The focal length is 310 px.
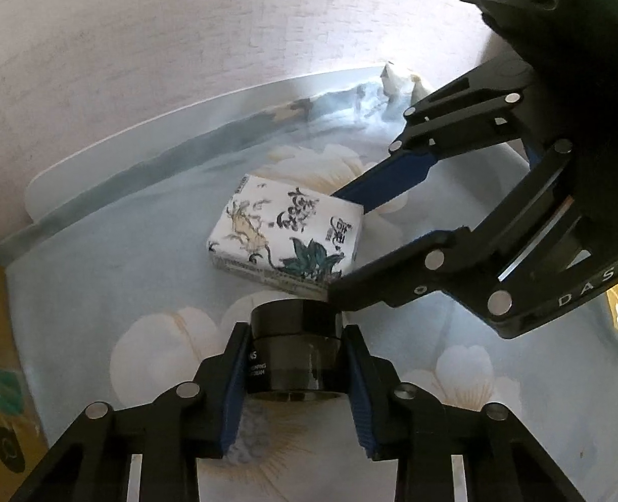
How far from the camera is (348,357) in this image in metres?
0.104

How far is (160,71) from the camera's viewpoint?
14.7 centimetres

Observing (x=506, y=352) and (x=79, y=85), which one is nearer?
(x=79, y=85)

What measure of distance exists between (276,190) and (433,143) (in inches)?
3.32

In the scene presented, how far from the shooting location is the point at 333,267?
14.4 centimetres

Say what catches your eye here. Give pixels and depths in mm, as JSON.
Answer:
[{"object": "floral cloth", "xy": [105, 268], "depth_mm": 147}, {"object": "black cream jar", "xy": [294, 349], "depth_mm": 101}]

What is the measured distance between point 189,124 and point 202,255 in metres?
0.096

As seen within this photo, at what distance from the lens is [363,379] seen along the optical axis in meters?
0.086

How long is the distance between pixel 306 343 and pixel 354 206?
0.086 meters

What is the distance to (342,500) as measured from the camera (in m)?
0.106

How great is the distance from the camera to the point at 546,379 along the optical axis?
148mm

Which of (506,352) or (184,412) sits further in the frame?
(506,352)

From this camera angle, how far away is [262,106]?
21.1 cm

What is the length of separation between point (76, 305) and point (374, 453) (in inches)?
6.32

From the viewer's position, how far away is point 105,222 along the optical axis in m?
0.162

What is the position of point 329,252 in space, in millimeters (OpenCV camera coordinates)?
(10, 1, 147)

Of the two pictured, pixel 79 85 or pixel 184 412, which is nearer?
pixel 184 412

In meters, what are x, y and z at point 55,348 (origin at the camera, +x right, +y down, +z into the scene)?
(-0.133, 0.048, 0.117)
